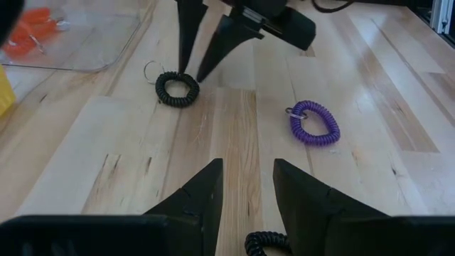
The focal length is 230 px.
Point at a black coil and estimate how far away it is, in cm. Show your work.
Position in the image: (180, 102)
Endpoints: (155, 86), (198, 93)
Span in pixels = √((198 − 155)² + (93 − 86)²) = 44 px
Real span ≈ 4.6 cm
Depth = focal length × real span / span in pixels = 230 × 4.6 / 44 = 24.0 cm
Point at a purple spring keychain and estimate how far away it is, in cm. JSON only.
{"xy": [311, 139], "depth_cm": 21.2}
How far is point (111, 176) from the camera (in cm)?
18.3
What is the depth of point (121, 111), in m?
0.228
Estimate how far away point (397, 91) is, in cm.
27.8
